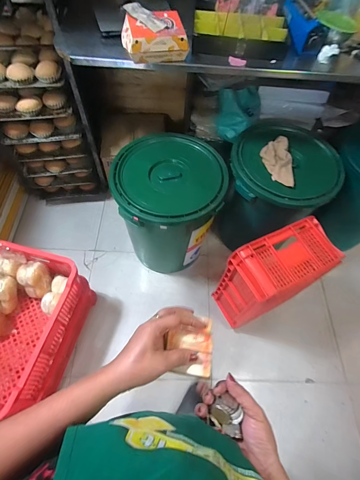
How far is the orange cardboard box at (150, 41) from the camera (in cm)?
79.5
